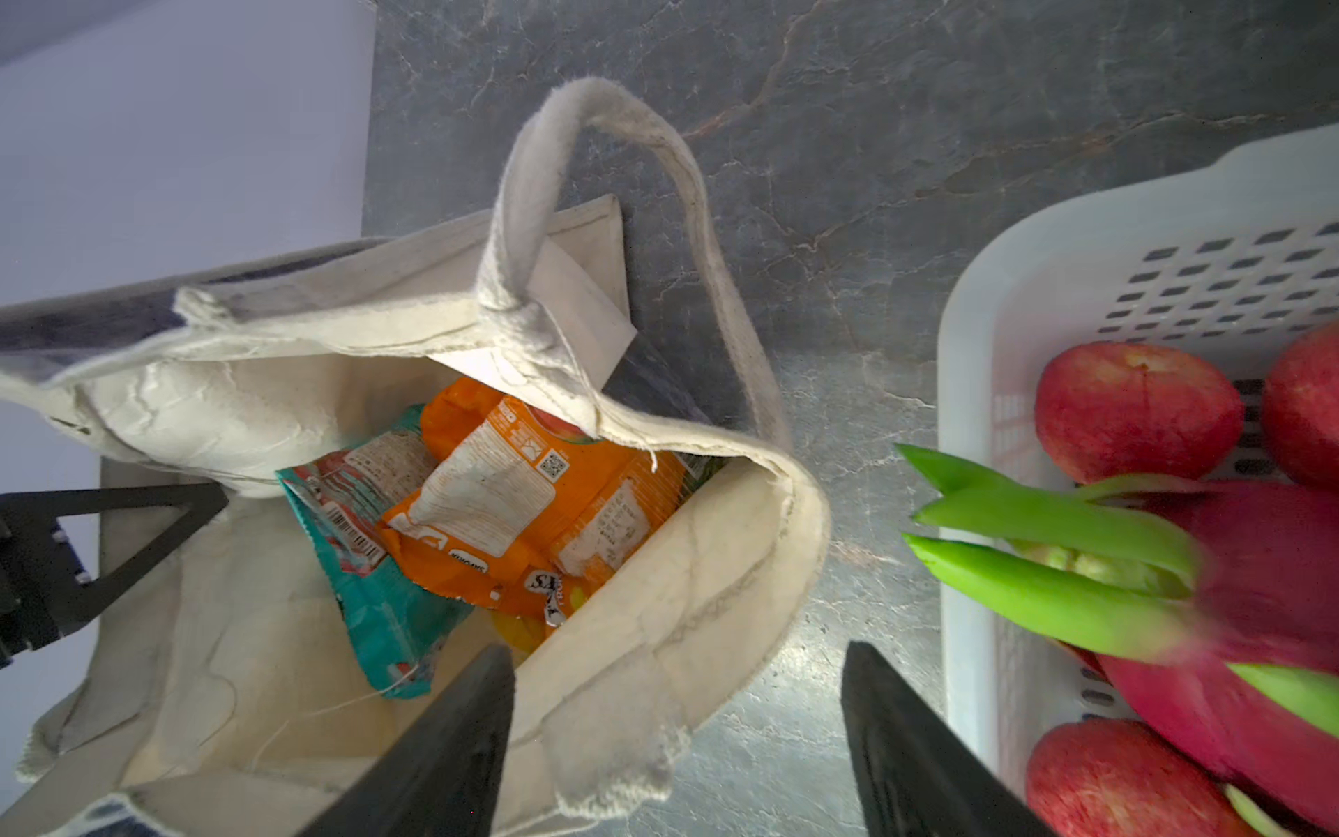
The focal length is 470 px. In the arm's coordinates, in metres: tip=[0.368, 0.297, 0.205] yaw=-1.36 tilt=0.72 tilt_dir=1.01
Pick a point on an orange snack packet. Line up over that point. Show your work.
Orange snack packet: at (537, 507)
Going straight down, the gripper lands at: (857, 504)
Gap right in the image ≈ -0.130 m
Gap up in the image ≈ 0.004 m
Image right, in the arm's axes = (cos(yaw), sin(yaw)) = (cos(-1.36), sin(-1.36)) = (0.209, -0.978)
Image up, in the arm's axes = (-sin(yaw), cos(yaw)) = (0.978, 0.209)
Move = gap right × image right + gap up × image up = -0.130 × (0.209, -0.978) + 0.004 × (0.978, 0.209) = (-0.023, 0.128) m
Goal = tip + move = (0.368, 0.297) + (-0.023, 0.128) = (0.345, 0.425) m
Distance to move = √((-0.023)² + 0.128²) = 0.130 m
Lined up to begin with (within 0.02 m)? 0.130 ≥ 0.02, so no
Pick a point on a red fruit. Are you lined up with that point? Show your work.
Red fruit: at (1137, 408)
Going straight down, the gripper lands at: (857, 504)
Gap right in the image ≈ 0.099 m
Gap up in the image ≈ 0.049 m
Image right, in the arm's axes = (cos(yaw), sin(yaw)) = (cos(-1.36), sin(-1.36)) = (0.209, -0.978)
Image up, in the arm's axes = (-sin(yaw), cos(yaw)) = (0.978, 0.209)
Move = gap right × image right + gap up × image up = 0.099 × (0.209, -0.978) + 0.049 × (0.978, 0.209) = (0.069, -0.087) m
Goal = tip + move = (0.368, 0.297) + (0.069, -0.087) = (0.437, 0.210) m
Distance to move = √(0.069² + (-0.087)²) = 0.111 m
Lined up (within 0.02 m)? 0.111 ≥ 0.02, so no
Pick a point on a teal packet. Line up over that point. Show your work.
Teal packet: at (341, 489)
Going straight down, the gripper lands at: (857, 504)
Gap right in the image ≈ -0.229 m
Gap up in the image ≈ 0.010 m
Image right, in the arm's axes = (cos(yaw), sin(yaw)) = (cos(-1.36), sin(-1.36)) = (0.209, -0.978)
Image up, in the arm's axes = (-sin(yaw), cos(yaw)) = (0.978, 0.209)
Move = gap right × image right + gap up × image up = -0.229 × (0.209, -0.978) + 0.010 × (0.978, 0.209) = (-0.038, 0.226) m
Goal = tip + move = (0.368, 0.297) + (-0.038, 0.226) = (0.330, 0.523) m
Distance to move = √((-0.038)² + 0.226²) = 0.229 m
Lined up to begin with (within 0.02 m)? 0.229 ≥ 0.02, so no
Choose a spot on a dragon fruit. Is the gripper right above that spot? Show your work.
Dragon fruit: at (1192, 585)
Going straight down, the gripper lands at: (857, 504)
Gap right in the image ≈ 0.097 m
Gap up in the image ≈ 0.010 m (measured in the arm's xy plane; from this camera angle, the point appears below the landing spot)
Image right, in the arm's axes = (cos(yaw), sin(yaw)) = (cos(-1.36), sin(-1.36)) = (0.209, -0.978)
Image up, in the arm's axes = (-sin(yaw), cos(yaw)) = (0.978, 0.209)
Move = gap right × image right + gap up × image up = 0.097 × (0.209, -0.978) + 0.010 × (0.978, 0.209) = (0.030, -0.093) m
Goal = tip + move = (0.368, 0.297) + (0.030, -0.093) = (0.398, 0.204) m
Distance to move = √(0.030² + (-0.093)²) = 0.098 m
Lined up (within 0.02 m)? 0.098 ≥ 0.02, so no
